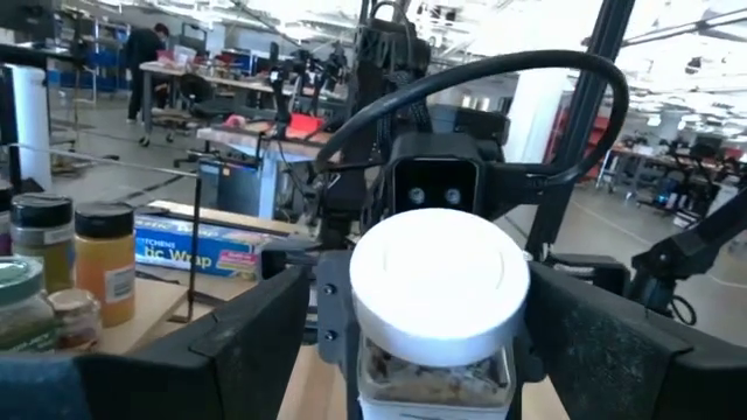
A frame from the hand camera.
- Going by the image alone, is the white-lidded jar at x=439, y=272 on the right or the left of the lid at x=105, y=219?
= right
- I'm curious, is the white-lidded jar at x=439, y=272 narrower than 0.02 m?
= No
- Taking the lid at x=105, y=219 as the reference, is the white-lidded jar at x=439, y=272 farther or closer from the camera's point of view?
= closer
